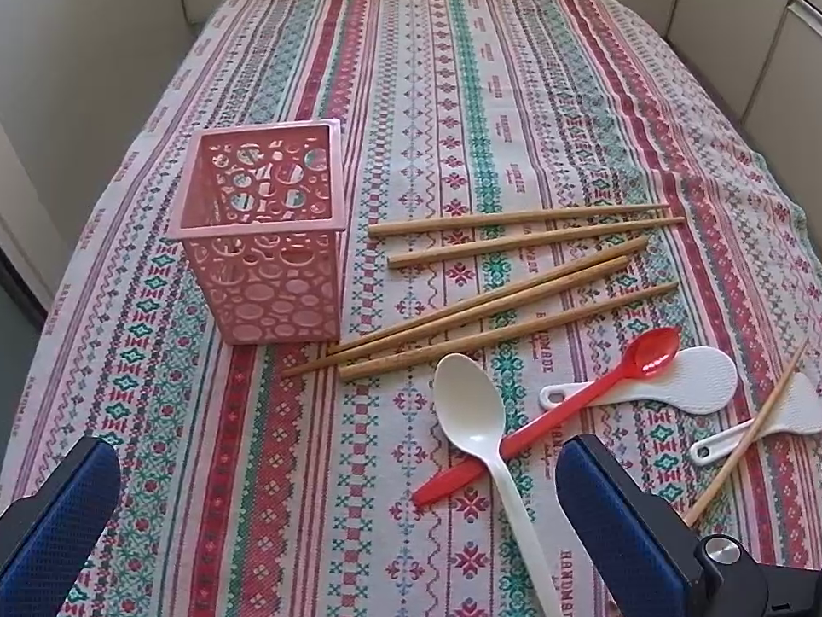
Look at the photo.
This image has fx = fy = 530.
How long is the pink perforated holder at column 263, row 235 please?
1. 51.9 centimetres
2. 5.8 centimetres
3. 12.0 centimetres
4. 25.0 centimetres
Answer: 3.
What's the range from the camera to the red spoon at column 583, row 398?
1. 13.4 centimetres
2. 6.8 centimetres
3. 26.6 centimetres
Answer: 3.
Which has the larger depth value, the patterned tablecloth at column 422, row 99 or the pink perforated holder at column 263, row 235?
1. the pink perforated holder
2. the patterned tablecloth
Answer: 2.
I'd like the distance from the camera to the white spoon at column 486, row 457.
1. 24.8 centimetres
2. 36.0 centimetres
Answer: 1.
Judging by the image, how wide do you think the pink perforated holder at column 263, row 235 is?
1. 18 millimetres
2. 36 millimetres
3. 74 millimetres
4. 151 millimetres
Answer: 3.
